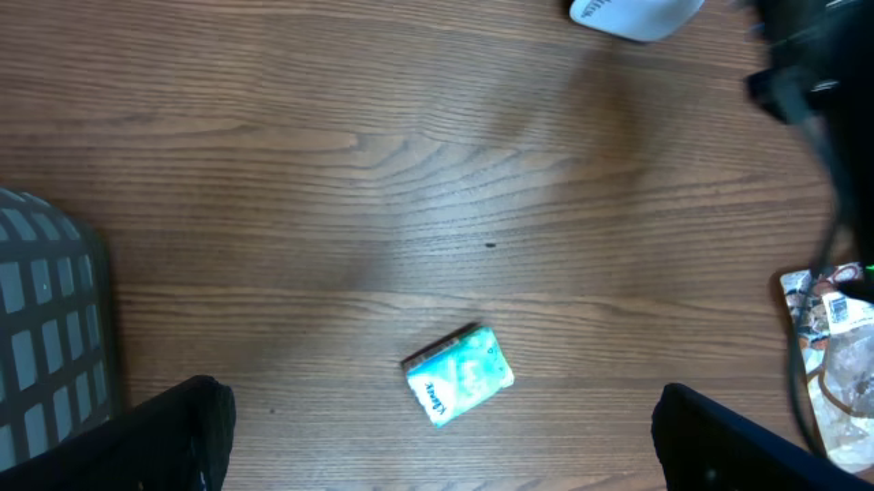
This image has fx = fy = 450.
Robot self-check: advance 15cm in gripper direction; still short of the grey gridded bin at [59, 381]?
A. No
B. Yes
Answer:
A. No
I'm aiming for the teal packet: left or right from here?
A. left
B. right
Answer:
B. right
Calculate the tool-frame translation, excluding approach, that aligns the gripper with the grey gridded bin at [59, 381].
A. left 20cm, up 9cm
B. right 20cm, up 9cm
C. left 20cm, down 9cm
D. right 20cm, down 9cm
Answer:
C. left 20cm, down 9cm
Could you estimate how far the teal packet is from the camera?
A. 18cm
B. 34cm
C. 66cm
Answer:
B. 34cm
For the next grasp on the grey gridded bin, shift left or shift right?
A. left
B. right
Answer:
A. left
